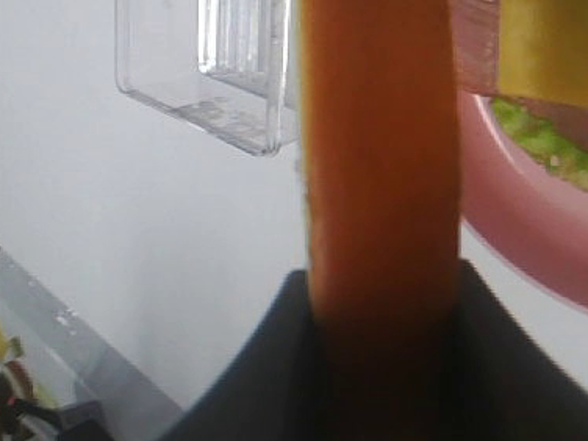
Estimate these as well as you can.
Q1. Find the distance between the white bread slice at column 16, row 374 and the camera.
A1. around 132.7 cm

